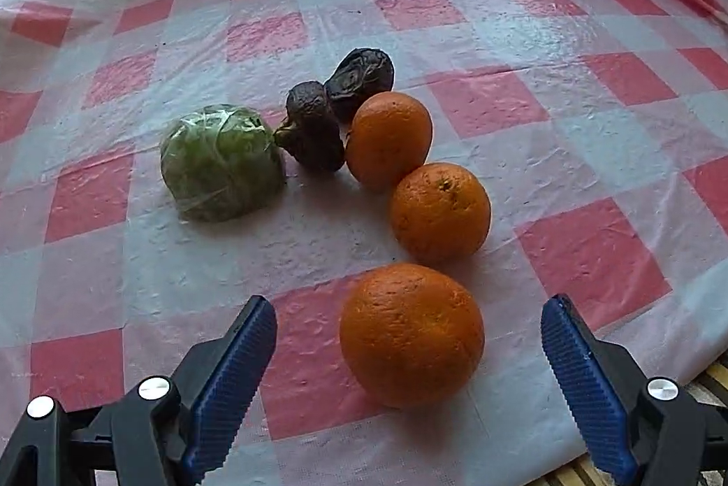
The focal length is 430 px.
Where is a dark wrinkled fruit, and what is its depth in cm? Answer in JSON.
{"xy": [307, 134], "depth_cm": 17.0}
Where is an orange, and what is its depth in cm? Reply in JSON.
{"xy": [412, 329], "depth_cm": 11.3}
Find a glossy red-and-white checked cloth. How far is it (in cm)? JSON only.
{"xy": [579, 1], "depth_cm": 33.6}
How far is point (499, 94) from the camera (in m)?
0.238
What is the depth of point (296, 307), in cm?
15.5
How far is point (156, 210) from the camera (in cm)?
18.0
